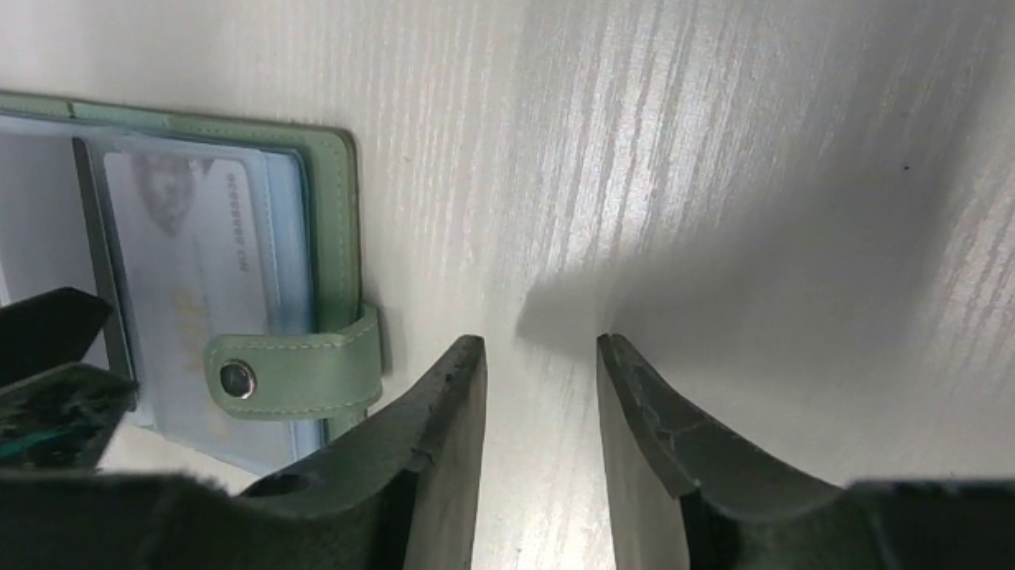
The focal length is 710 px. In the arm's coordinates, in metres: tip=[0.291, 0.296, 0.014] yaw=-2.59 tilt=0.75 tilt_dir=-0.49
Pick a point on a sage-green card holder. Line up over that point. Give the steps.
Sage-green card holder: pixel (297, 379)
Spot straight below the gripper: (556, 336)
Error right in the picture ≈ -0.057 m
Error up in the picture ≈ -0.013 m
Picture right, in the arm's axes = (cos(yaw), sin(yaw)) = (cos(-2.59), sin(-2.59)) = (-0.852, -0.524)
Picture up, in the arm's axes = (-sin(yaw), cos(yaw)) = (0.524, -0.852)
Move = error right × picture right + error up × picture up = -0.057 × (-0.852, -0.524) + (-0.013) × (0.524, -0.852) = (0.042, 0.041) m
Goal = tip + move = (0.291, 0.296) + (0.042, 0.041) = (0.333, 0.337) m
Distance to move = √(0.042² + 0.041²) = 0.059 m
Lined up before the move (within 0.02 m)? 0.059 ≥ 0.02, so no
